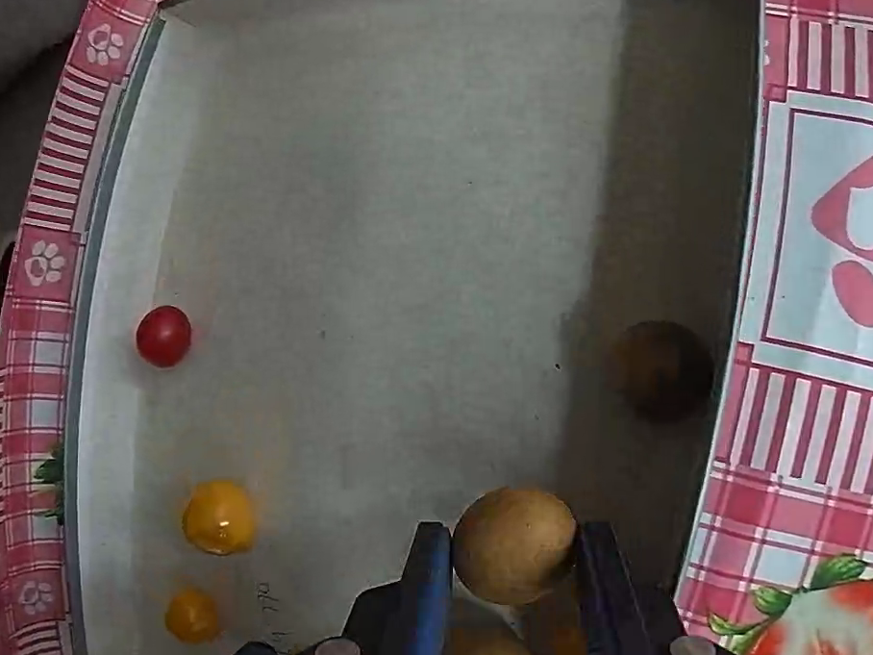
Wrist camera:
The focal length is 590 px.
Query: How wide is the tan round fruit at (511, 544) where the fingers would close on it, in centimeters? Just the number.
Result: 2.3
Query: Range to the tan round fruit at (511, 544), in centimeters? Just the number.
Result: 11.1
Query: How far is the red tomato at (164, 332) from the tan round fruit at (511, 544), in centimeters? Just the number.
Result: 14.3
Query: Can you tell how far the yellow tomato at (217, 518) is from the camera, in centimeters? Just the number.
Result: 16.2
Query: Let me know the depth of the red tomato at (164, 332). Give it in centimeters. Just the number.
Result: 17.6
